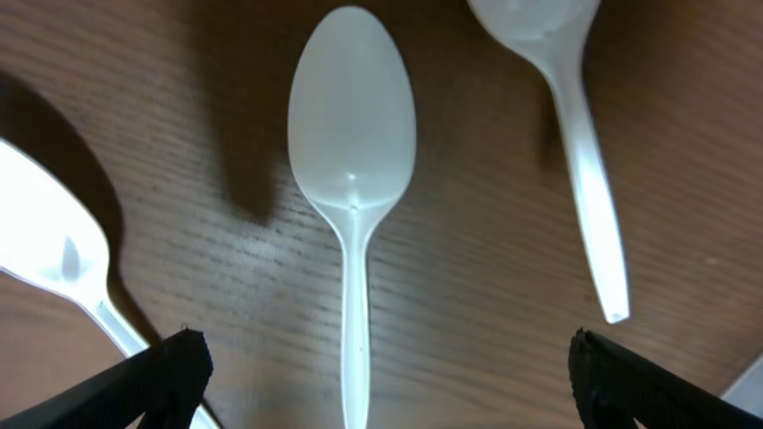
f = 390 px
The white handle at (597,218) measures 1.1 cm across.
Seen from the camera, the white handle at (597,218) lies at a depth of 13.4 cm.
